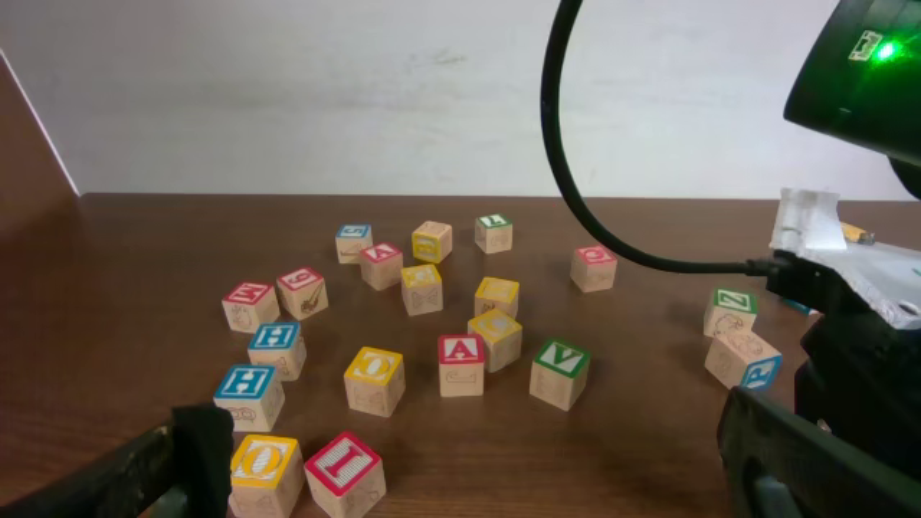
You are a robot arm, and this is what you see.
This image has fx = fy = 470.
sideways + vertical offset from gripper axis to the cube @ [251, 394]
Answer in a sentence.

The gripper should go 5.0 inches to the left and 5.0 inches down.

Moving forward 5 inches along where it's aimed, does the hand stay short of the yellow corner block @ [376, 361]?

yes

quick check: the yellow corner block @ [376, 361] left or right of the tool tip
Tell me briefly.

From what I can see, left.

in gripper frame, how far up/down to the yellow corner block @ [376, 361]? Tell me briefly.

Move the gripper 4.9 inches down.

